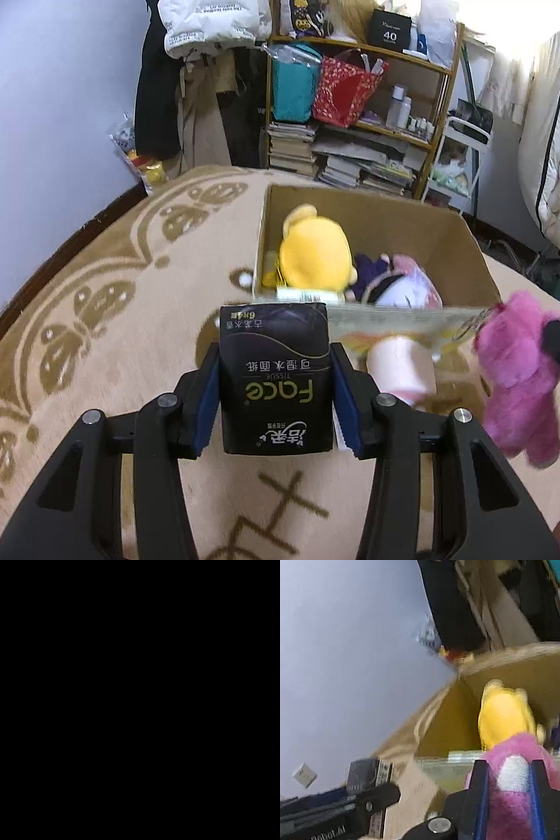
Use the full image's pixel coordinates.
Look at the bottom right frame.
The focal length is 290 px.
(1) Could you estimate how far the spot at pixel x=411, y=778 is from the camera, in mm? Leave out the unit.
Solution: 483
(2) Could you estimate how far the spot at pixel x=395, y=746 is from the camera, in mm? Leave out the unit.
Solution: 633
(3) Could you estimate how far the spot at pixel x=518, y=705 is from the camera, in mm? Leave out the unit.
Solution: 323
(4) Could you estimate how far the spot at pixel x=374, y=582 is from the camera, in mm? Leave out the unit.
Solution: 1323
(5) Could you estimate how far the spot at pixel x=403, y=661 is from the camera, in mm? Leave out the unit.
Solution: 1431
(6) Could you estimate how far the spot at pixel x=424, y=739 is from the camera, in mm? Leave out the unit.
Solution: 327
